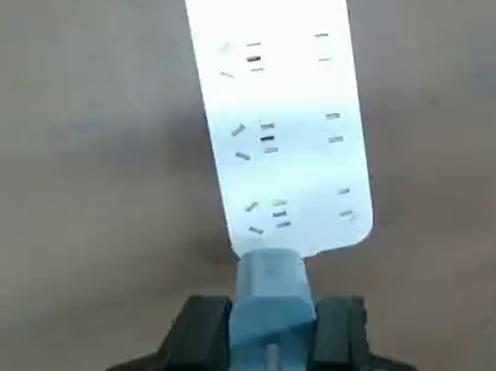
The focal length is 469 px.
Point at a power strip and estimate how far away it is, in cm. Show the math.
Position in the image: (272, 71)
Edges: (198, 73), (351, 53)
Size in the image = √((351 − 198)² + (73 − 53)²) = 154 px
True size ≈ 8.0 cm
Depth = focal length × true size / size in the image = 469 × 8.0 / 154 = 24.4 cm
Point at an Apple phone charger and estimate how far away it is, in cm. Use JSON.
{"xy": [272, 305], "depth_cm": 13.4}
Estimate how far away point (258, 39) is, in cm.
23.8
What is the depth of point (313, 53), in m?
0.243
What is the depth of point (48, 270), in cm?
26.3
